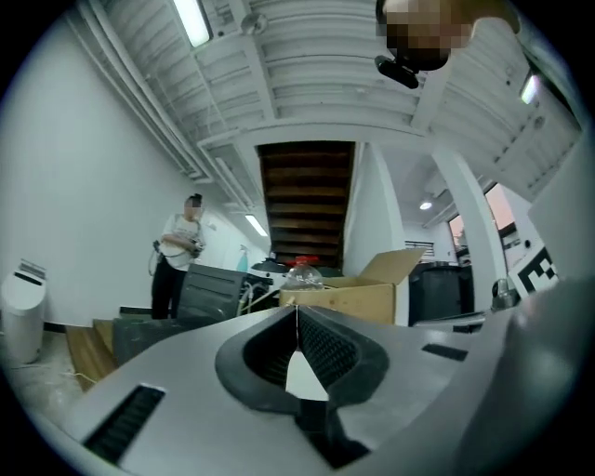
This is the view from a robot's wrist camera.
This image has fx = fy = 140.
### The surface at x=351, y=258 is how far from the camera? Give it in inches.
84.6

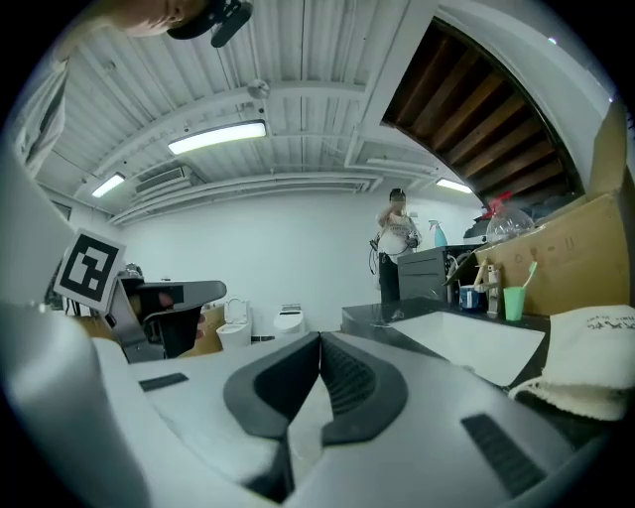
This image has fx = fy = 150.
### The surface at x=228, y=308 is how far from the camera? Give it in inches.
78.3

